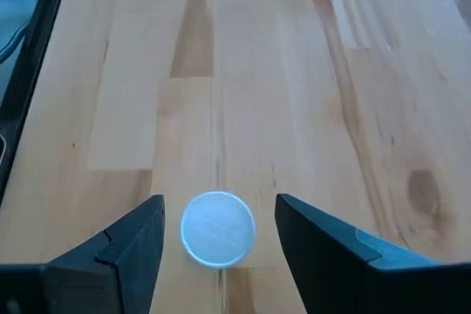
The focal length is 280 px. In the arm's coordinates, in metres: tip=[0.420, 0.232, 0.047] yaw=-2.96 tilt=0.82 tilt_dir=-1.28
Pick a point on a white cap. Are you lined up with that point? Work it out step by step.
White cap: pixel (218, 228)
Spot straight below the gripper: (225, 205)
Error right in the picture: about -0.003 m
Error up in the picture: about -0.010 m
Picture right, in the arm's axes = (cos(yaw), sin(yaw)) = (cos(-2.96), sin(-2.96)) = (-0.984, -0.181)
Picture up, in the arm's axes = (-sin(yaw), cos(yaw)) = (0.181, -0.984)
Move = error right * picture right + error up * picture up = -0.003 * (-0.984, -0.181) + (-0.010) * (0.181, -0.984) = (0.001, 0.010) m
New position = tip + move = (0.420, 0.232) + (0.001, 0.010) = (0.421, 0.242) m
Distance to move = sqrt(0.001^2 + 0.010^2) = 0.010 m
Lined up (within 0.02 m)? 0.010 < 0.02, so yes
